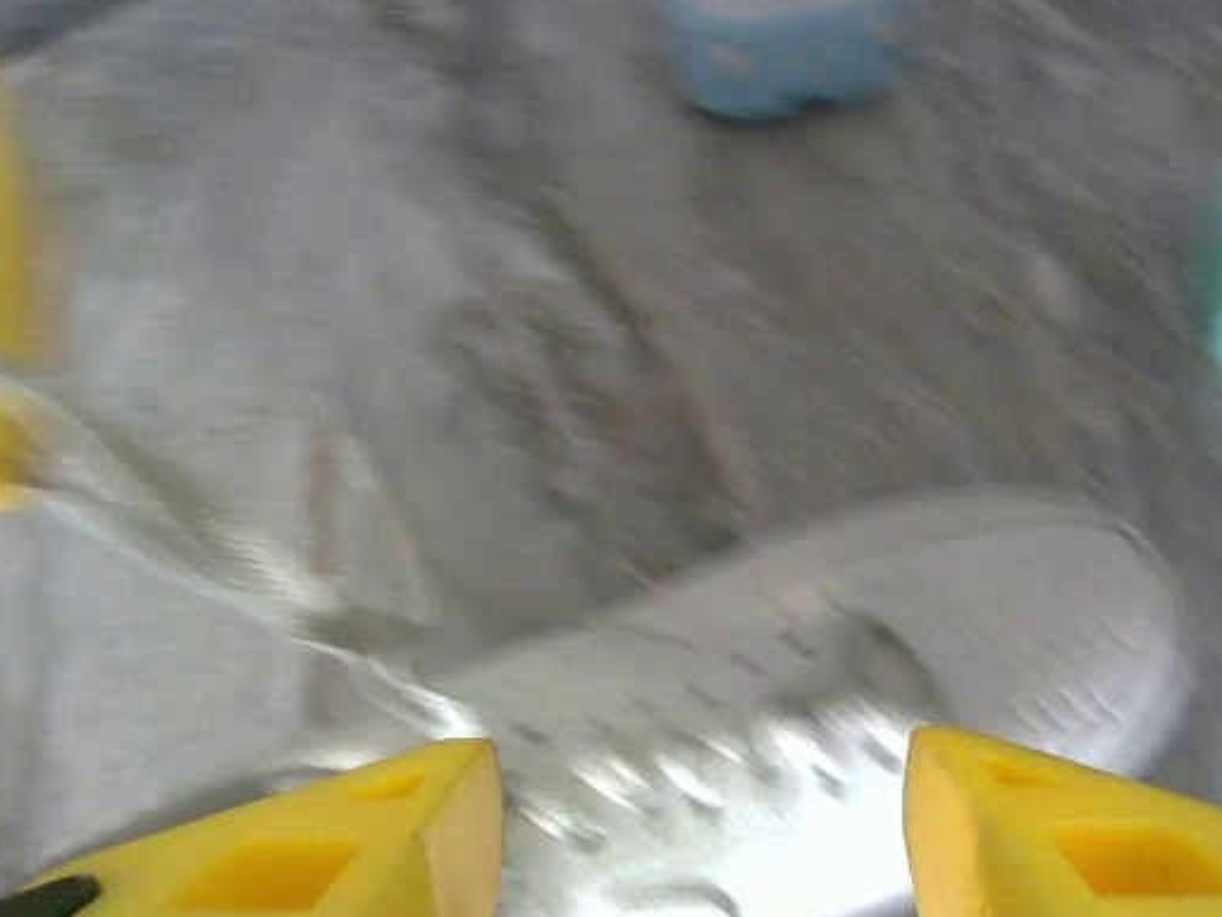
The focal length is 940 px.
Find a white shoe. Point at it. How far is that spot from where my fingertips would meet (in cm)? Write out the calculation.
Where the fingertips would meet: at (705, 779), depth ≈ 9.3 cm
White shoe: at (705, 741), depth ≈ 18.3 cm
Forward = object depth − fingertip depth = 18.3 − 9.3 = 9.0 cm
Right of the fingertips ≈ 0.1 cm
Down from the fingertips ≈ 2.7 cm
Straight-line distance = √(forward² + right² + down²) = √(9.0² + 0.1² + 2.7²) = 9.4 cm
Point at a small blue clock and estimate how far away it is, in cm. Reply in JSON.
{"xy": [784, 8], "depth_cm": 36.8}
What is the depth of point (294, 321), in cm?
36.3
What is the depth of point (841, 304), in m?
0.34
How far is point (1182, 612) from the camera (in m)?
0.27
